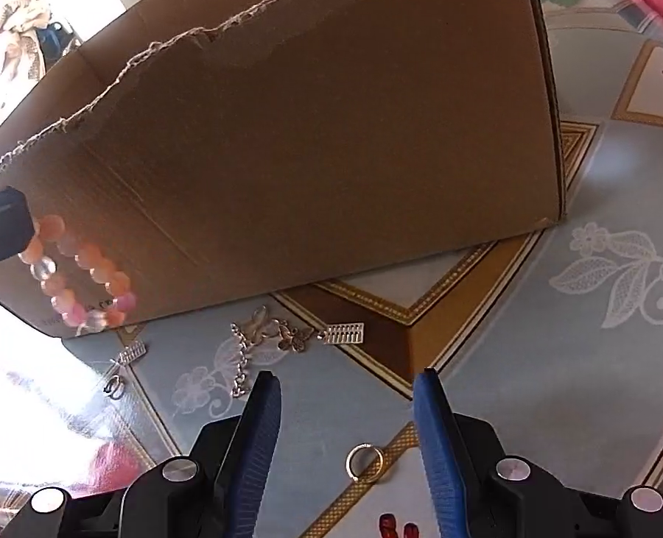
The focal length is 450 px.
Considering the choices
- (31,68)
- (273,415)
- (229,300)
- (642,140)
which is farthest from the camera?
(31,68)

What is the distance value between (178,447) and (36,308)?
0.13 metres

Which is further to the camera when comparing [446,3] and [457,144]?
[457,144]

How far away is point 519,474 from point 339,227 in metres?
0.10

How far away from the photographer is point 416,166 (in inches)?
4.92

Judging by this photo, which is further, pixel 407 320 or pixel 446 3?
pixel 407 320

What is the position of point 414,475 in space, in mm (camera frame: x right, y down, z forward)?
(24, 60, 120)

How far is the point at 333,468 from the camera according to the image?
0.435ft

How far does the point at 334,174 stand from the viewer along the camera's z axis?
0.13 m

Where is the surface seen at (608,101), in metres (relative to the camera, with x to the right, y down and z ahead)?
(0.113, -0.070, 0.152)

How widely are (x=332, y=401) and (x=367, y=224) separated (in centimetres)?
6.0

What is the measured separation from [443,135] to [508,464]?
8.3cm

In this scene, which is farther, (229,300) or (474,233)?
(229,300)

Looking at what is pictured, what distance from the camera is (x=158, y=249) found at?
0.16m

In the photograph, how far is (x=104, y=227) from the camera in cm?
15.1

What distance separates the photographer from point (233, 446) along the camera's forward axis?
0.09 meters

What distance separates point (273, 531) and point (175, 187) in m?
0.11

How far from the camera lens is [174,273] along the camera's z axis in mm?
173

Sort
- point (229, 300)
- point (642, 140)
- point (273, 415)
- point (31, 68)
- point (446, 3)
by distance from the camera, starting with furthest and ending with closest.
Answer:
point (31, 68)
point (229, 300)
point (642, 140)
point (273, 415)
point (446, 3)

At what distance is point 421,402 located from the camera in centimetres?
10.9

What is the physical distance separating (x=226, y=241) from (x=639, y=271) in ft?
0.45

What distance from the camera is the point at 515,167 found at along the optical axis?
12.2 centimetres

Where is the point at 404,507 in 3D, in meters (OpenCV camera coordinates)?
(0.021, 0.068, 0.116)
